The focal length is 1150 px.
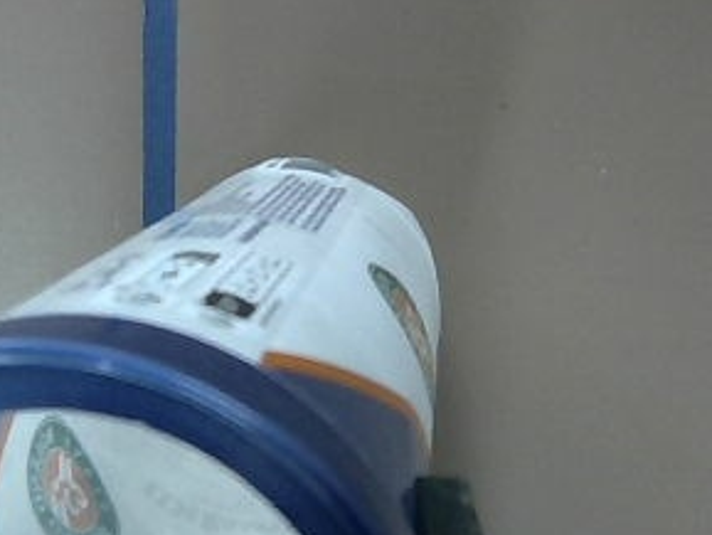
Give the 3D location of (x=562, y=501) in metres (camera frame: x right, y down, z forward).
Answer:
(0.066, 0.075, 0.372)

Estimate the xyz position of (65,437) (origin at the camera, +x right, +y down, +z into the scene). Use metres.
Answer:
(-0.047, 0.027, 0.185)

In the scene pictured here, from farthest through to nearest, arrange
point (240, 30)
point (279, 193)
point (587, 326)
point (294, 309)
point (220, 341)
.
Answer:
1. point (587, 326)
2. point (240, 30)
3. point (279, 193)
4. point (294, 309)
5. point (220, 341)

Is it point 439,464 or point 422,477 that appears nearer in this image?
point 422,477

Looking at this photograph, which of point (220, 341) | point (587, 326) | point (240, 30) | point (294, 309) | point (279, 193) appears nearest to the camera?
point (220, 341)

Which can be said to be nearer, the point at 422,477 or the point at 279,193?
the point at 422,477

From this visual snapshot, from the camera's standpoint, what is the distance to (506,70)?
1.136 feet

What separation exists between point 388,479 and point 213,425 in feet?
0.086

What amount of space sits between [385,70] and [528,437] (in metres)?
0.124

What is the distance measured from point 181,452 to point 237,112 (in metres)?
0.162

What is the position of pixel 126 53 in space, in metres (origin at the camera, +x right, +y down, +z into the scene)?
(-0.067, -0.063, 0.335)

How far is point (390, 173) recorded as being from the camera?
348 millimetres

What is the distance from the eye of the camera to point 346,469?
0.129 metres

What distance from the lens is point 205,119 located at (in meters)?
0.340

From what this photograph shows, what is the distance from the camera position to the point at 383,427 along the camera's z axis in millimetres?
151

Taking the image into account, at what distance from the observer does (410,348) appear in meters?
0.196

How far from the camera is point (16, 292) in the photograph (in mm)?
344

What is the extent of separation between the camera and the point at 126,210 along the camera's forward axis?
1.122 ft

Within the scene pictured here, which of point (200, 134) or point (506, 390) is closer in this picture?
point (200, 134)

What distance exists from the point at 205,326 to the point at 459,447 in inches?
9.29

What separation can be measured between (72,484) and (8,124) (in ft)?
0.581

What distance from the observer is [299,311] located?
0.157m

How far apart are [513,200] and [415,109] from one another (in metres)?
0.041
